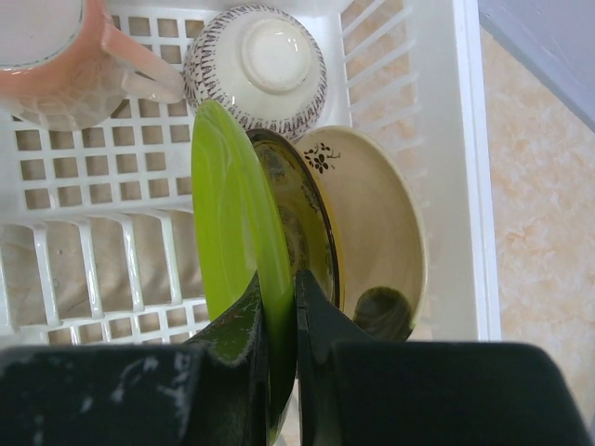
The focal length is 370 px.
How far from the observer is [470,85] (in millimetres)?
197

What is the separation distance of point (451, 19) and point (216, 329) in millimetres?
202

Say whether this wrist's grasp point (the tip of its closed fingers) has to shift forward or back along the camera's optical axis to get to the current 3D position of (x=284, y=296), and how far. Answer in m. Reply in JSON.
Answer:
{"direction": "back", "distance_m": 0.044}

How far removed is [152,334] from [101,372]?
269 millimetres

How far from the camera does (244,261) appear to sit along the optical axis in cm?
18.2

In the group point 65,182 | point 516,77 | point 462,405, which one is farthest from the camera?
point 516,77

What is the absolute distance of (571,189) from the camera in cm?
43.5

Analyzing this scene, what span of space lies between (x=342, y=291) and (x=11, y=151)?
0.239 meters

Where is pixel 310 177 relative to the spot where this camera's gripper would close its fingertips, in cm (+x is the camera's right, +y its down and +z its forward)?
(1.0, -4.3, 2.1)

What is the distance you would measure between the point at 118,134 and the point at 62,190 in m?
0.055

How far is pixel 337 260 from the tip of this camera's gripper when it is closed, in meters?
0.026

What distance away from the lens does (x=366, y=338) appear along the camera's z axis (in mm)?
82

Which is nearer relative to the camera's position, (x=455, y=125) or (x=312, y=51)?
(x=455, y=125)

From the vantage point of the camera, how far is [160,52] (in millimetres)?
270

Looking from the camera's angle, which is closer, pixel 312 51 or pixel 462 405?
pixel 462 405

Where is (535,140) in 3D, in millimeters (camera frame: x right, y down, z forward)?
(273, -98, 413)

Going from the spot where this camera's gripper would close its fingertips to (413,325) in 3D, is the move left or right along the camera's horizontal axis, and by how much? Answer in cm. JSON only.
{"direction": "right", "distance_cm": 6.3}

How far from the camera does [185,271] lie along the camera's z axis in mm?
286

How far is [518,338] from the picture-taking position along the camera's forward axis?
41.3cm

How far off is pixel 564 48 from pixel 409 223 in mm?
377

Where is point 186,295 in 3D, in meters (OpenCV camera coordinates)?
(-0.088, 0.055, 0.287)

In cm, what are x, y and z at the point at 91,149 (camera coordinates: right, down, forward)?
(-14.6, -5.5, 25.6)

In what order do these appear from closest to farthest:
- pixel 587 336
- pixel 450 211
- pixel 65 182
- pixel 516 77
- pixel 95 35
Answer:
1. pixel 95 35
2. pixel 450 211
3. pixel 65 182
4. pixel 516 77
5. pixel 587 336

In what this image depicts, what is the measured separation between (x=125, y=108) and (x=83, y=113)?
1.56 inches

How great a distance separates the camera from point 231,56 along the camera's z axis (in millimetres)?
239

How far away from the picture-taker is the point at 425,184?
228mm
